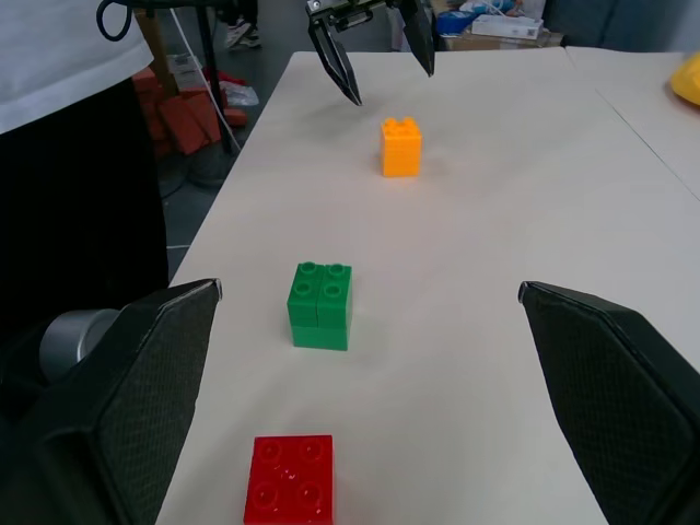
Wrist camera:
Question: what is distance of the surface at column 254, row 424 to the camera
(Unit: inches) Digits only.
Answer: 8.0

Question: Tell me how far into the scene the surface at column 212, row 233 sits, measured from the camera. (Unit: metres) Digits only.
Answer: 0.317

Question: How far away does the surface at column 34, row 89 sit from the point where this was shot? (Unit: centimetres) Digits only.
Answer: 43.8

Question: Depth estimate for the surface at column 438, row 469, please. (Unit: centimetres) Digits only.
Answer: 18.4

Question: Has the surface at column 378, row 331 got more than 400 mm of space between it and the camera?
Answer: Nope.

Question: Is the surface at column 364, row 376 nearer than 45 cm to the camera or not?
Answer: Yep.

